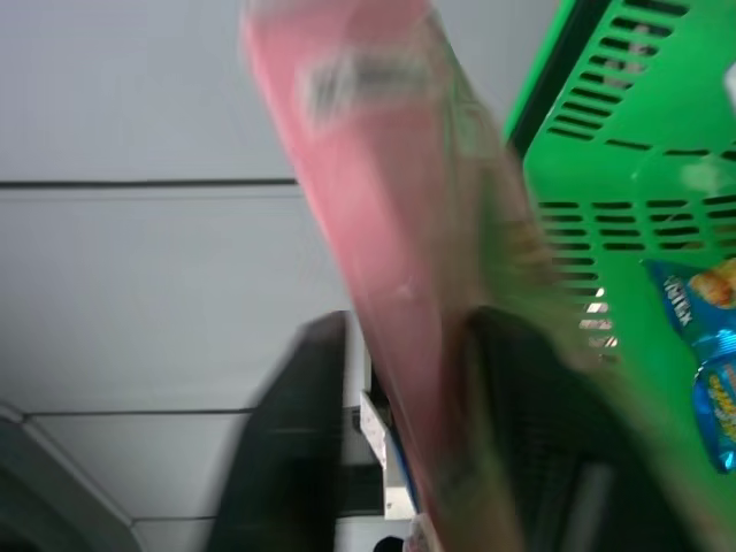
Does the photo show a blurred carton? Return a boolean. true
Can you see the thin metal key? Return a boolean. false
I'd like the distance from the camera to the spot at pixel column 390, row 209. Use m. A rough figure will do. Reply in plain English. It's about 0.08 m away.
